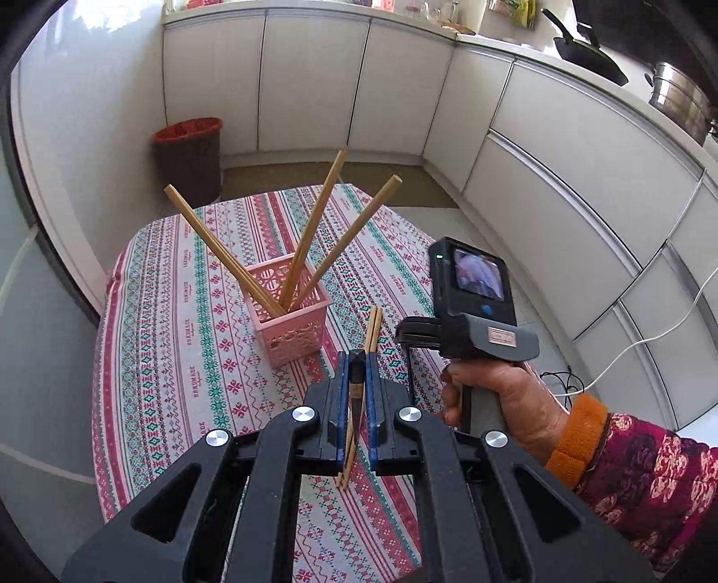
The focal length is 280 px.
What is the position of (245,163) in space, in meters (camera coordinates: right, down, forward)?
(-0.510, -0.582, 1.067)

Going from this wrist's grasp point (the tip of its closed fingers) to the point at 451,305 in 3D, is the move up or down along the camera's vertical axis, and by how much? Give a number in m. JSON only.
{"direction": "up", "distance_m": 0.025}

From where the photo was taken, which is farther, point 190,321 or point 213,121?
point 213,121

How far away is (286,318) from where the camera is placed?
0.790 ft

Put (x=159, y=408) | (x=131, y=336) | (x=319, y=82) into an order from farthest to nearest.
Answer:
(x=319, y=82)
(x=131, y=336)
(x=159, y=408)

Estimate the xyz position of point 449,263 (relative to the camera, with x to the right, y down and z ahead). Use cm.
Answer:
(7.7, -2.5, 22.8)

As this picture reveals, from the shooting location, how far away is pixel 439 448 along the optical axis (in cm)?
6.1

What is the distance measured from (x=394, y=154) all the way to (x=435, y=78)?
45.6 centimetres

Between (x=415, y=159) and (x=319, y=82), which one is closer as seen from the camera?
(x=319, y=82)

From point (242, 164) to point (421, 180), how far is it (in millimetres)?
849

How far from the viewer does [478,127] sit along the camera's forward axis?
875 mm

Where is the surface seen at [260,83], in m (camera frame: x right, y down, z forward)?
(-0.386, -0.818, 0.797)

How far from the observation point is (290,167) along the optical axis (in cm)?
113.7

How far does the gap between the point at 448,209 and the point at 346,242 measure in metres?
1.04

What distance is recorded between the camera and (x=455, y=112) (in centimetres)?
96.8

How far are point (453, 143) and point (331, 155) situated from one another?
1.837 feet

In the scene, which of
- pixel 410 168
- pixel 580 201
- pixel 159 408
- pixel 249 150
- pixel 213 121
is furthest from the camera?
pixel 410 168

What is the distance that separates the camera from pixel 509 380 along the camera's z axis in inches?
6.63

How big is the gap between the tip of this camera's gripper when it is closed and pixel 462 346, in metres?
0.08

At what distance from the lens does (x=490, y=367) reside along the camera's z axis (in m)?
0.18

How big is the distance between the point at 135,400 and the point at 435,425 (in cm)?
35.2

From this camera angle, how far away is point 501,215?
0.89m

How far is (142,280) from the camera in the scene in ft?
1.14

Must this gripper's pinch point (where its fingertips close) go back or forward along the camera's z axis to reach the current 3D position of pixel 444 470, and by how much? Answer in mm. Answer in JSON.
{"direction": "back", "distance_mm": 77}

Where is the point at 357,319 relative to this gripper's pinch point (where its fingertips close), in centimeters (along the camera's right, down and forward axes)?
(-0.2, 0.0, 24.5)

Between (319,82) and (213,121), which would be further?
(319,82)

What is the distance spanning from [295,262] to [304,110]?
100.3cm
